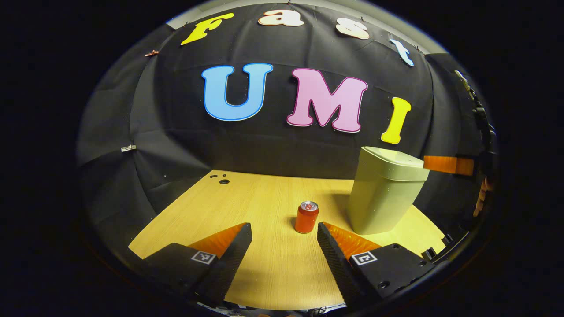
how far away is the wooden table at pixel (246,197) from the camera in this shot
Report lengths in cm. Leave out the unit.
56.1

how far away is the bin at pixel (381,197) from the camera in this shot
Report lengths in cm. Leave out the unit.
28.0

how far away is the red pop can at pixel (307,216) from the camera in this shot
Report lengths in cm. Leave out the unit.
35.4

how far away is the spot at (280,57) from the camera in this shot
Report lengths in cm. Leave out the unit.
46.6

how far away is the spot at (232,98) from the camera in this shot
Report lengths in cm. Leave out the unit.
56.1

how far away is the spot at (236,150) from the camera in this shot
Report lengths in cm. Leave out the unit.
69.9

